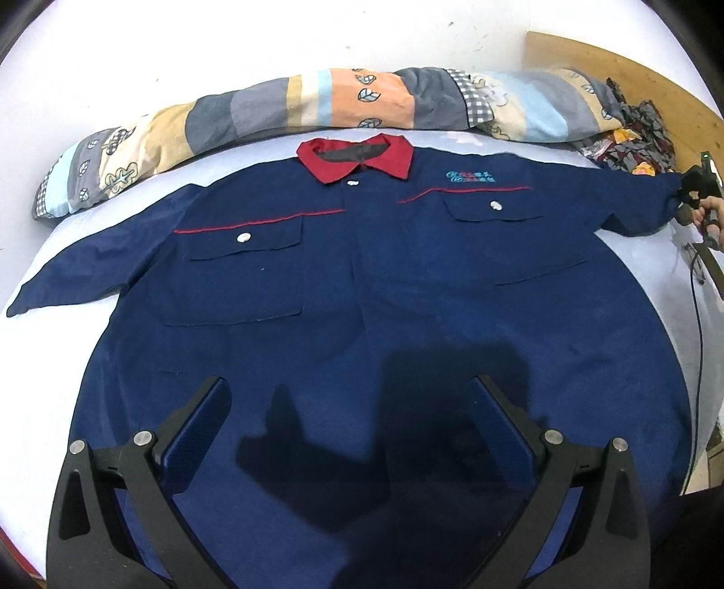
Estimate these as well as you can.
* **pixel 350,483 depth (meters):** 0.122
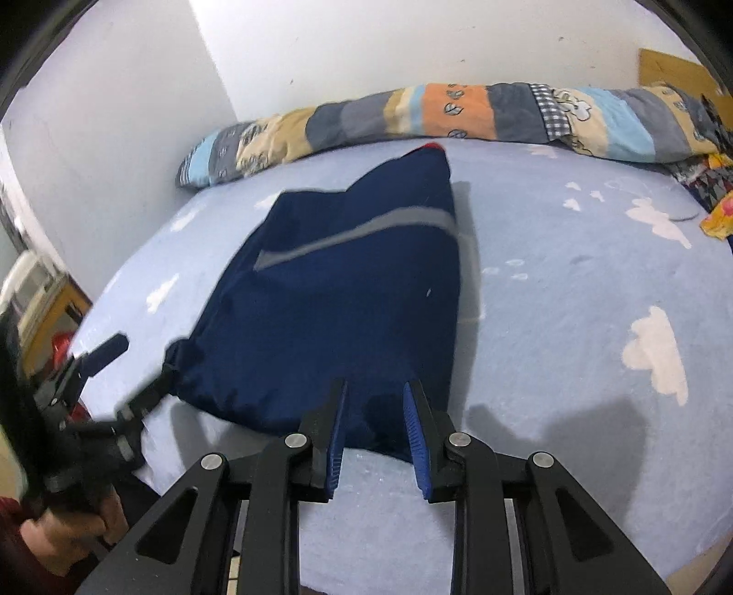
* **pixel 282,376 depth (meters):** 0.197
